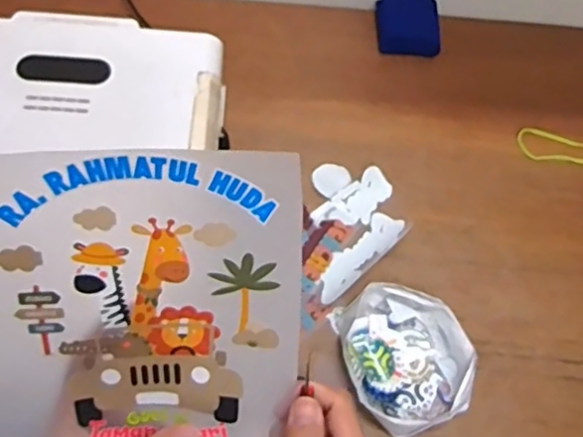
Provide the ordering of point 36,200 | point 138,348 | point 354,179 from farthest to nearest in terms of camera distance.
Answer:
point 354,179
point 138,348
point 36,200

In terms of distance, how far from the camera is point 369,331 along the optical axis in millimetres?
888

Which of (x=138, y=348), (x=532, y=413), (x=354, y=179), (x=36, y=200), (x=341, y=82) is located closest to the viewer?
(x=36, y=200)

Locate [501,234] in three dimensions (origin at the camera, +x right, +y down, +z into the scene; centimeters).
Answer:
(32.7, 2.5, 100.0)

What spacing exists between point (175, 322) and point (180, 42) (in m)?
0.612

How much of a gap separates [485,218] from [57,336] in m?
0.797

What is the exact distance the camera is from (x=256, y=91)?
1072 mm

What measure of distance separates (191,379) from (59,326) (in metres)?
0.082

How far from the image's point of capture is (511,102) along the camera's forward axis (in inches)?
43.61

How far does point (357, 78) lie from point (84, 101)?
0.487 m

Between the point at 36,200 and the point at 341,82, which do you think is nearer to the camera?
the point at 36,200

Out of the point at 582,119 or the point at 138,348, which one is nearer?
the point at 138,348

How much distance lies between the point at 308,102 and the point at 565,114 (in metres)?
0.445

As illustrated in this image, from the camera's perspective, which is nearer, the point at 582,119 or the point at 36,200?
the point at 36,200

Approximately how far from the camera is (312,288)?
0.922 m

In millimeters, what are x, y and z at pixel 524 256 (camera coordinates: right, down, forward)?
(358, 59, 985)

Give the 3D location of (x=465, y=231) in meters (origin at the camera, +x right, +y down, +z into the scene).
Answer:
(0.271, 0.021, 0.998)

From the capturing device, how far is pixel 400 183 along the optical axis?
100.6 cm

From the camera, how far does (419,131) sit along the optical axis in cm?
106.0

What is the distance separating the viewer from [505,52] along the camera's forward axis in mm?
1164

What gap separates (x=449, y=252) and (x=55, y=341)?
0.737 m

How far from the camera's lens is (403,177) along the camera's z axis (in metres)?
1.015

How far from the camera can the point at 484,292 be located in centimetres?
95.7
